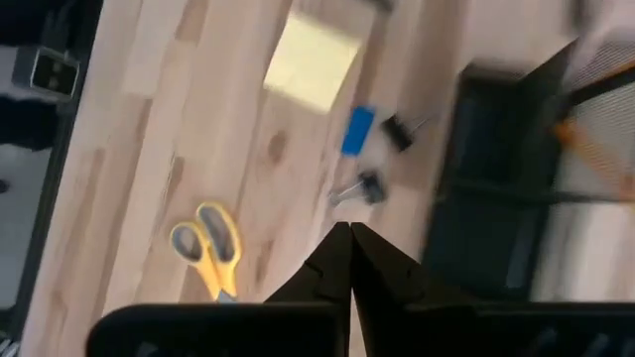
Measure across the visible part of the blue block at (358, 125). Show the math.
Real span ≈ 4.9 cm
Opposite edges: (350, 154), (365, 107)
Apparent span = √((365 − 350)² + (154 − 107)²) = 49 px
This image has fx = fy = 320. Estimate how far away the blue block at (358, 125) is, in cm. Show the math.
Depth = focal length × real span ÷ apparent span = 320 × 4.9 ÷ 49 = 32.0 cm
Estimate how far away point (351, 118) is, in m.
0.323
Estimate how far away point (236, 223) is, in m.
0.339
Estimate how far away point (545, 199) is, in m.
0.269
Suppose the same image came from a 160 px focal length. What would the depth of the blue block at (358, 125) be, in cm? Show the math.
Depth = focal length × real span ÷ apparent span = 160 × 4.9 ÷ 49 = 16.0 cm
